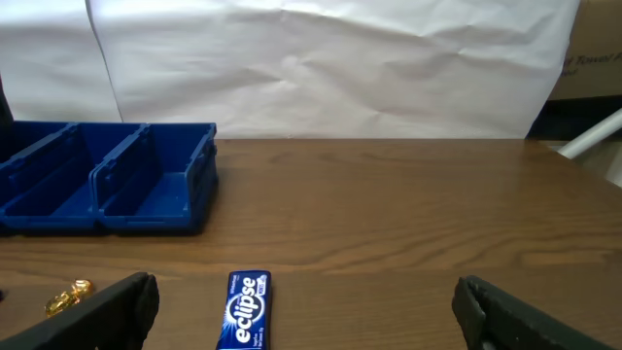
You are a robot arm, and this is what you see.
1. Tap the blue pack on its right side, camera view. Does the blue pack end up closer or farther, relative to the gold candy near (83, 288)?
closer
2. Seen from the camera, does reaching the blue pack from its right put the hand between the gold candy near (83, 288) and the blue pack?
no
